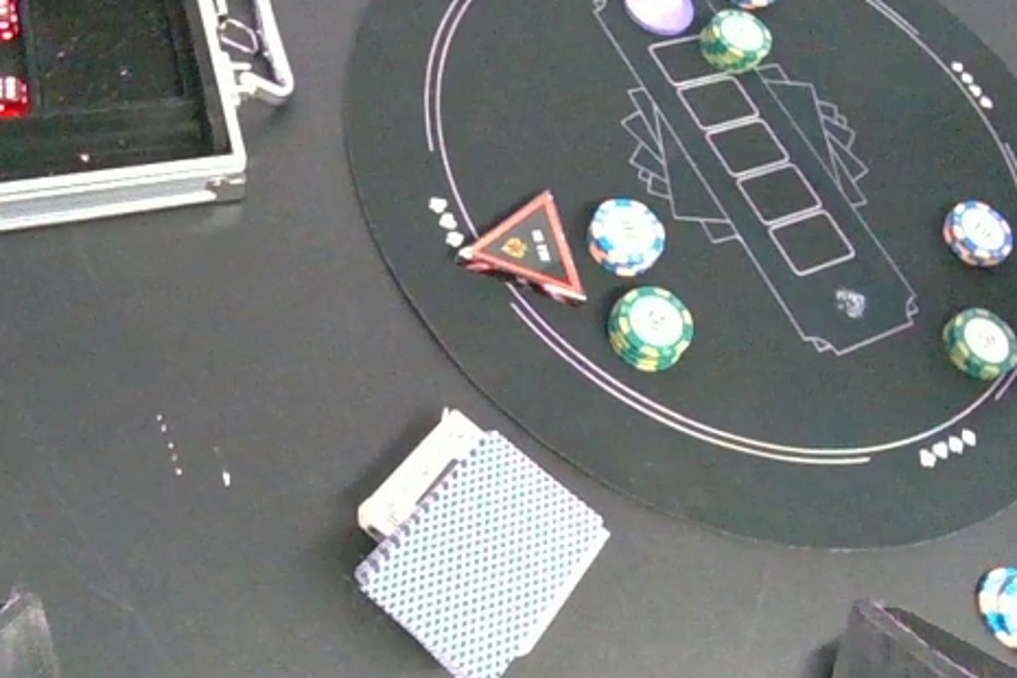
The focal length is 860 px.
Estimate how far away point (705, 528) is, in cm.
40.8
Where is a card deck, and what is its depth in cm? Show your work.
Pixel: (482, 554)
Opposite edges: (416, 637), (562, 483)
Apparent span = sqrt((562 - 416)^2 + (637 - 483)^2) = 212 px
Physical span: about 8.9 cm
Distance from the camera = focal length * physical span / apparent span = 860 * 8.9 / 212 = 36.1 cm
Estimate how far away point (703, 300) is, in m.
0.463
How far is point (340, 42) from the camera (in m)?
0.493
